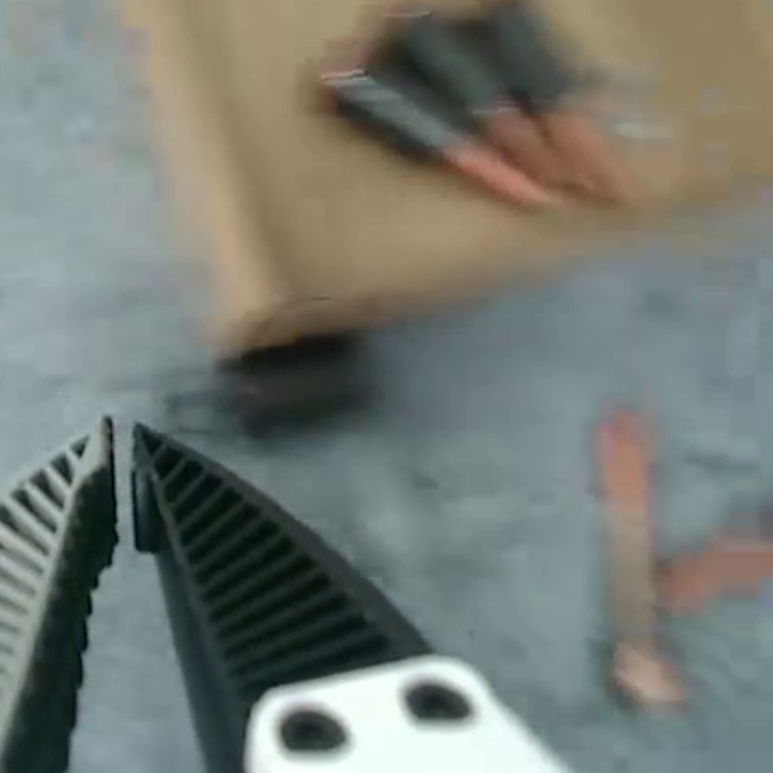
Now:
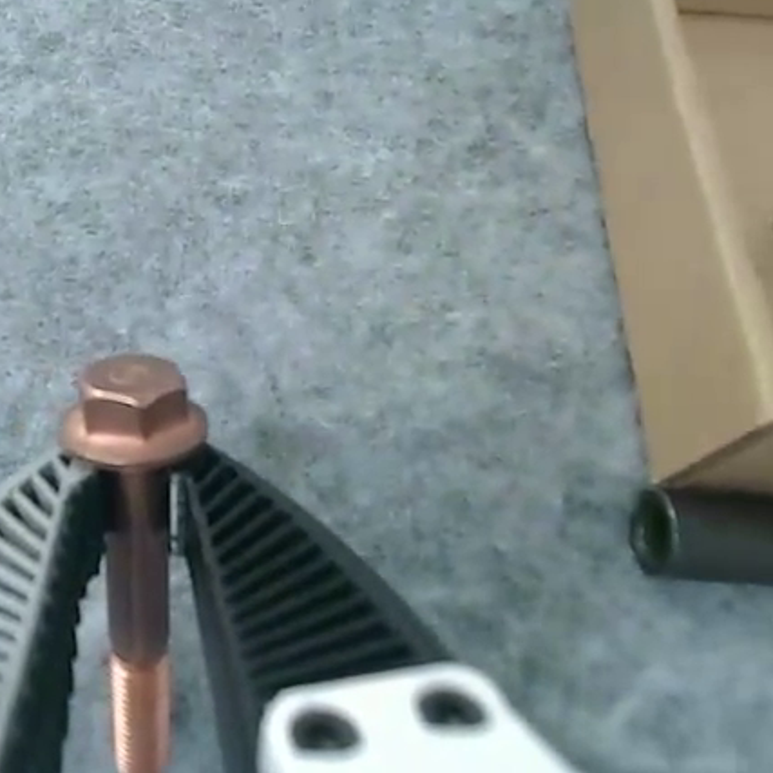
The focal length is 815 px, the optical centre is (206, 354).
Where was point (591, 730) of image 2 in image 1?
hidden
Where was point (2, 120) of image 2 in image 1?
out of view
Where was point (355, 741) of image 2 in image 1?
on the gripper
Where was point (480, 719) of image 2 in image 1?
on the gripper
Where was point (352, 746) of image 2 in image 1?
on the gripper
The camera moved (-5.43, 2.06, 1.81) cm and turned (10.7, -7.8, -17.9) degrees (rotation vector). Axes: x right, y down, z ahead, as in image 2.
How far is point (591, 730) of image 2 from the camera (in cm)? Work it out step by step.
Match in image 1: hidden, so can't triangulate
Depth by eye ≈ 14.9 cm
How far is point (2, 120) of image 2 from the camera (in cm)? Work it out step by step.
Match in image 1: out of view, so can't triangulate
Depth by eye ≈ 20.6 cm
